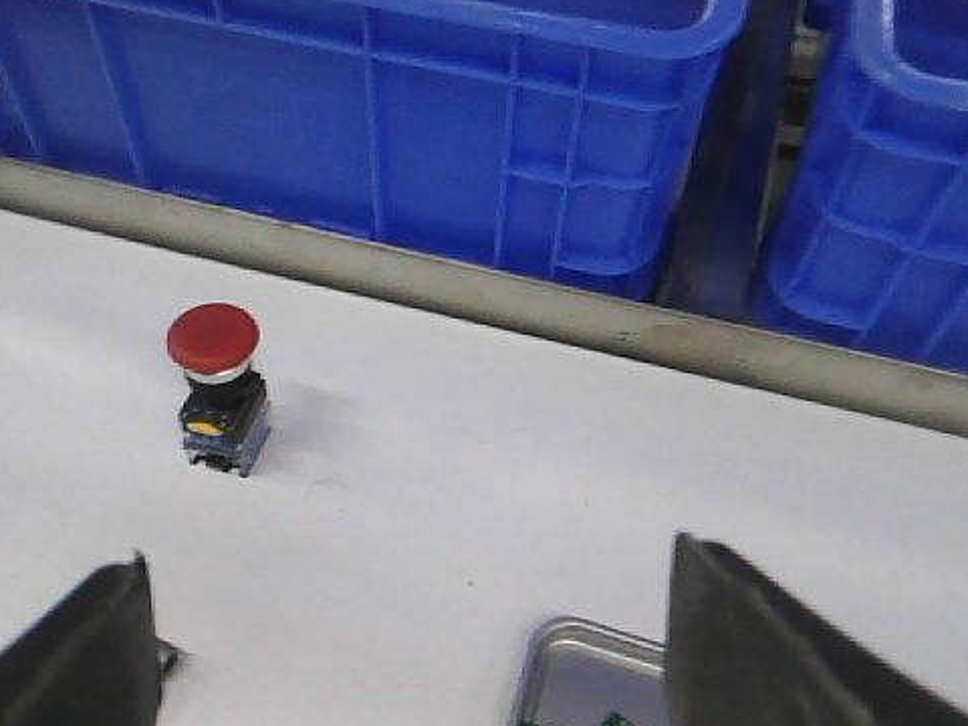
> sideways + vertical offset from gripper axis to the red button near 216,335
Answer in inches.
3.0 inches to the left and 2.6 inches down
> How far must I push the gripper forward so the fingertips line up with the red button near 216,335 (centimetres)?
28.7 centimetres
